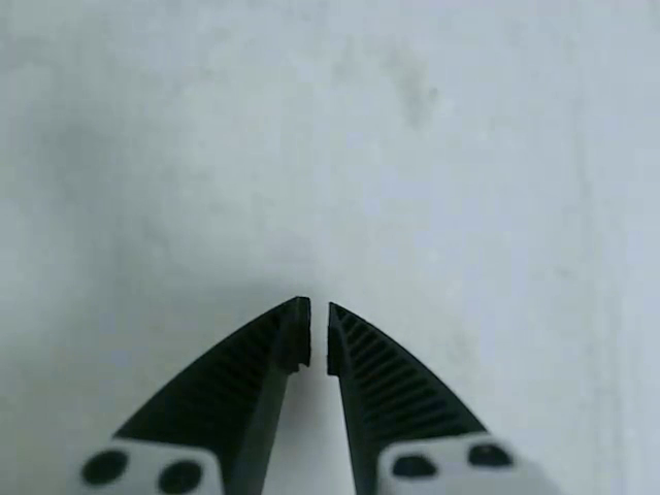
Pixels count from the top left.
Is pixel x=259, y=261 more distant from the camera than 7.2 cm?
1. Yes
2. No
1.
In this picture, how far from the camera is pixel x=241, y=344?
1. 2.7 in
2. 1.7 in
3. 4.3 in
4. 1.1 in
3.
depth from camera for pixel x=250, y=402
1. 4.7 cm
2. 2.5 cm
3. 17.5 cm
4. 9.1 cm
4.
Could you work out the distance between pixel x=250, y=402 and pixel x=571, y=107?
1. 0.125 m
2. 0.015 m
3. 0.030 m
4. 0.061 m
1.
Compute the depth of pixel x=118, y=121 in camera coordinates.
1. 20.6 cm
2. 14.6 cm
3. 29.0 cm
2.
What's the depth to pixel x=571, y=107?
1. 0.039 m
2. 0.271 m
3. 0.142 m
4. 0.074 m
3.
